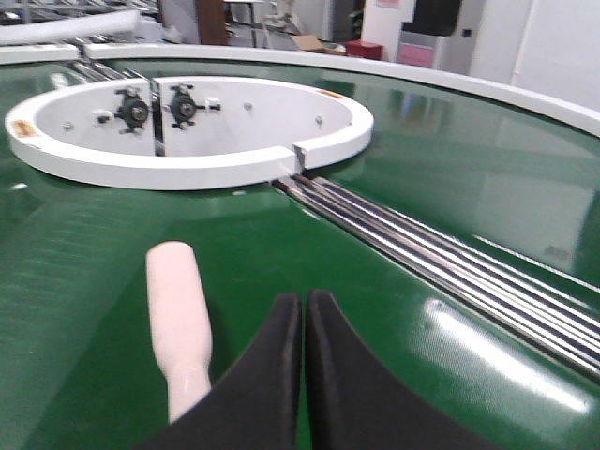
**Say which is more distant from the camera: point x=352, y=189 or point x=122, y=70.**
point x=122, y=70

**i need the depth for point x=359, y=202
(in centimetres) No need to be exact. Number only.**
64

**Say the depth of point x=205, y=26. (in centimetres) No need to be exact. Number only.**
202

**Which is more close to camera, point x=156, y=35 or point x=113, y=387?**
point x=113, y=387

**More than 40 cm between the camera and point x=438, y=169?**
Yes

